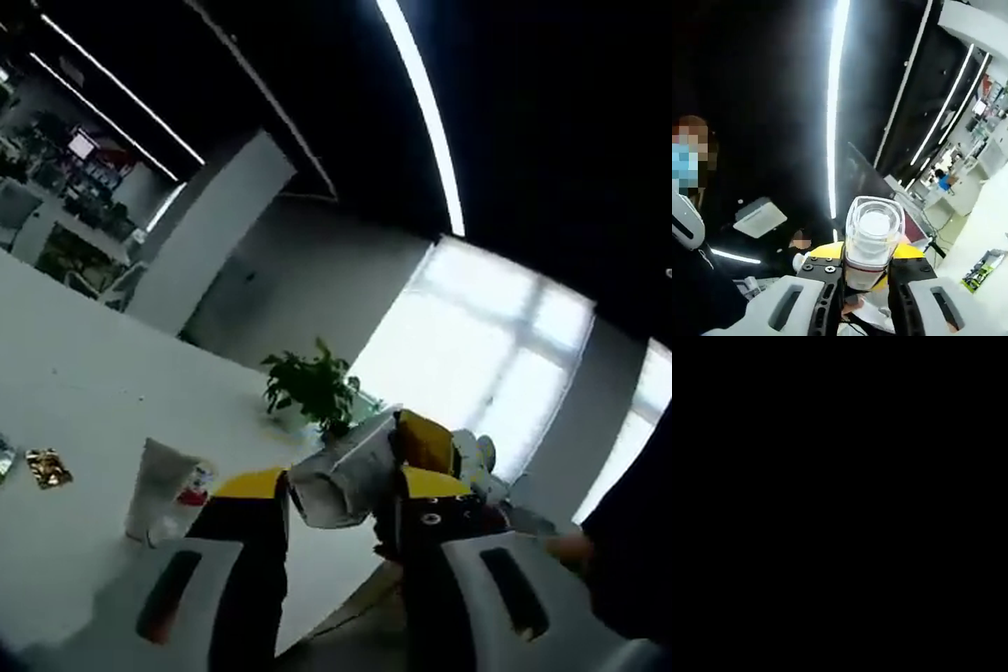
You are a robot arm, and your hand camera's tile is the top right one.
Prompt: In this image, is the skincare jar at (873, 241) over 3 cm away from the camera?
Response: Yes

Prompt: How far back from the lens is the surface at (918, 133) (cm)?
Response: Maybe 436.9 cm.

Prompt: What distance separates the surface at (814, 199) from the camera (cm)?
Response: I'd estimate 360.3 cm.

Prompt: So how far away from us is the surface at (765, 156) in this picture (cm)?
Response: 211.6 cm or so.

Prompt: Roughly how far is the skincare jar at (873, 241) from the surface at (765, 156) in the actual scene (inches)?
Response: It's about 93.8 in.

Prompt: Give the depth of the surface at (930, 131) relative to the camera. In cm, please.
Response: Roughly 485.6 cm from the viewpoint.

